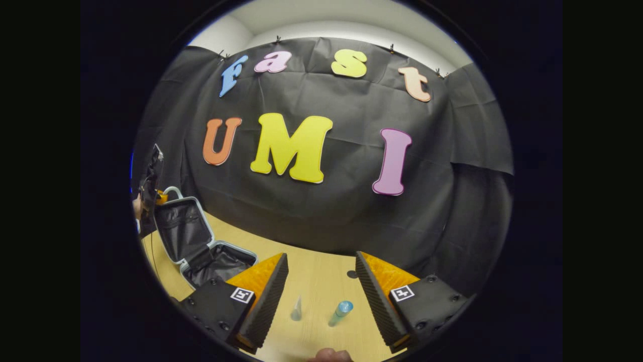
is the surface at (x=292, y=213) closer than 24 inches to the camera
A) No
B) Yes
A
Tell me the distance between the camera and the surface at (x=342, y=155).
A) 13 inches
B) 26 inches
B
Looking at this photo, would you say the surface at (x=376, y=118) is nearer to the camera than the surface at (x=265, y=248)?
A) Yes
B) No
A
